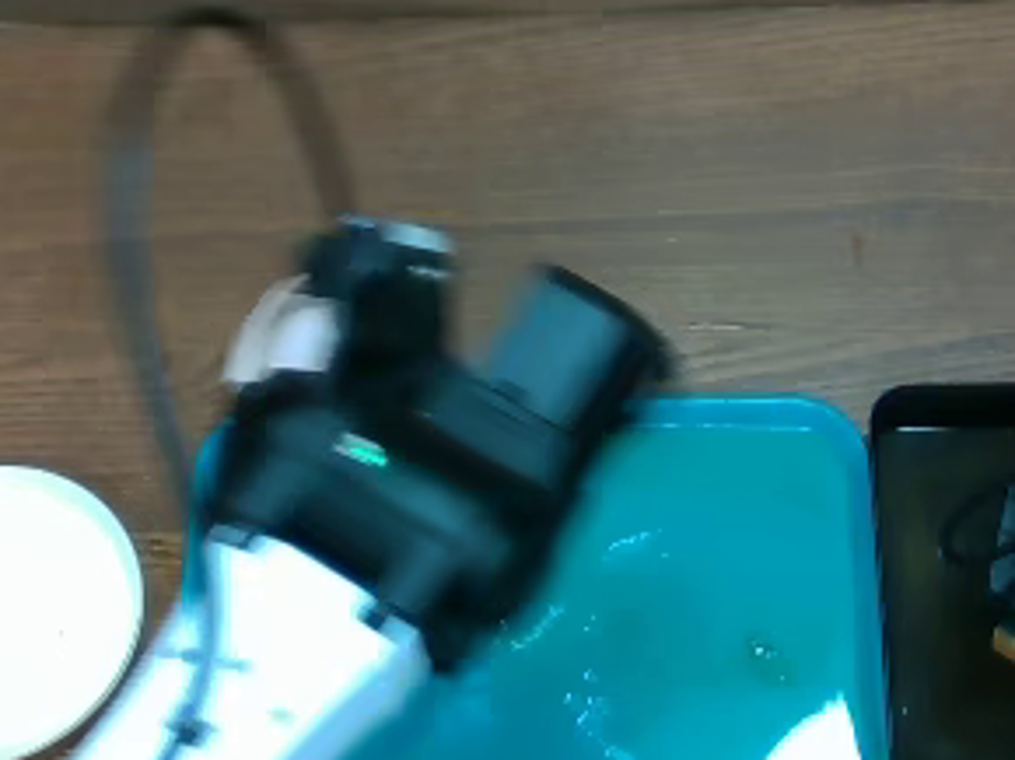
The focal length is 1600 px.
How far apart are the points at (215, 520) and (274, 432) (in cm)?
12.3
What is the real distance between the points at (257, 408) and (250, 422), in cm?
0.6
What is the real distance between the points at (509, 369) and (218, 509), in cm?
13.8
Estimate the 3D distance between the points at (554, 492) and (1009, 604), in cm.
32.0
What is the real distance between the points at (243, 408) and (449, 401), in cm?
10.0
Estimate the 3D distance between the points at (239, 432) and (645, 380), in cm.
15.2
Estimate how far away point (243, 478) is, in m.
0.59
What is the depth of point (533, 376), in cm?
52.3
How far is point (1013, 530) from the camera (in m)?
0.79
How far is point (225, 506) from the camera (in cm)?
59.4
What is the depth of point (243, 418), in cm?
58.6
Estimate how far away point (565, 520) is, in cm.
55.5
